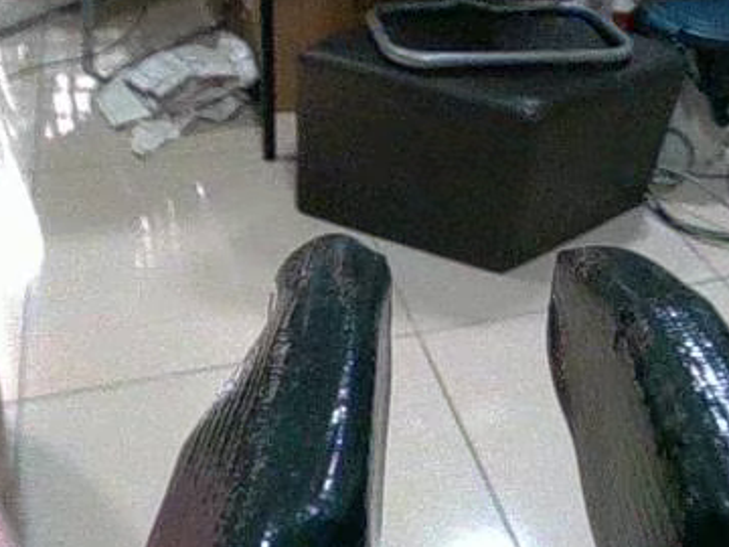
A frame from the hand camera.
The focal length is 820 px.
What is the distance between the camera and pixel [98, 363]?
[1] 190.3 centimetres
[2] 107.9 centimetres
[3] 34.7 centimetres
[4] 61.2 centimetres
[2]
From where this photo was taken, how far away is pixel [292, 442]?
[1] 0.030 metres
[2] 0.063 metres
[2]
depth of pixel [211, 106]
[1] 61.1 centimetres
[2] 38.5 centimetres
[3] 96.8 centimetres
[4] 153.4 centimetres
[4]
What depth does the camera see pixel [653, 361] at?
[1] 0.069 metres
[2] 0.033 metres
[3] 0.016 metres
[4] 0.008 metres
[1]
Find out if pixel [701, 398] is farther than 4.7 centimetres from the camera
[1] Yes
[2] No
[1]
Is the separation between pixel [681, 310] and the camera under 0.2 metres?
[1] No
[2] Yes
[2]
